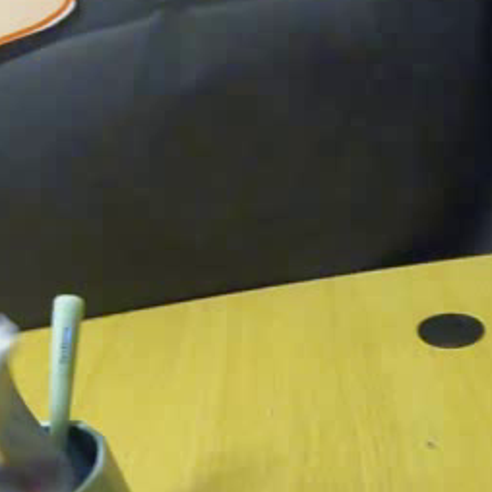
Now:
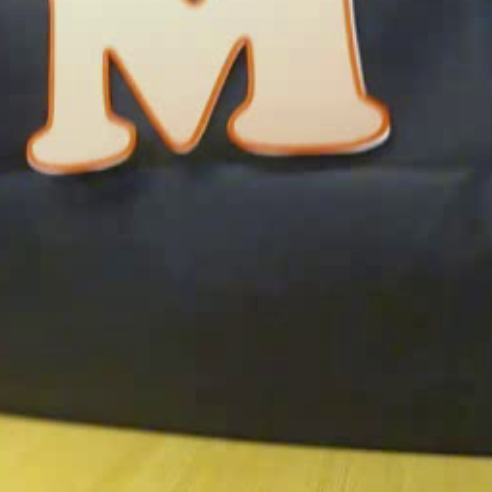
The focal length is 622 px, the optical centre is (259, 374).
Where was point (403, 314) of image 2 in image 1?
[143, 164]
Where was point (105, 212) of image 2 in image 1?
out of view
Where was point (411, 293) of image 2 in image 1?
[143, 141]
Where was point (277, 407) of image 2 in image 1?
[60, 292]
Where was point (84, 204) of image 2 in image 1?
out of view
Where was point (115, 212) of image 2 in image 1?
out of view
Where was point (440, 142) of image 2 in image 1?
out of view
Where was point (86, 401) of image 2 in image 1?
out of view
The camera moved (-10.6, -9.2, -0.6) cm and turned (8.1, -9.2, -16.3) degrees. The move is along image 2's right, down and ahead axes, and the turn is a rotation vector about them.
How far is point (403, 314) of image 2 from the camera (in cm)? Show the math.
In image 1: (143, 164)
Lens distortion: too large to triangulate
Depth: about 60.9 cm
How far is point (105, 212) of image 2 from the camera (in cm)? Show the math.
In image 1: out of view, so can't triangulate
Depth: about 62.6 cm
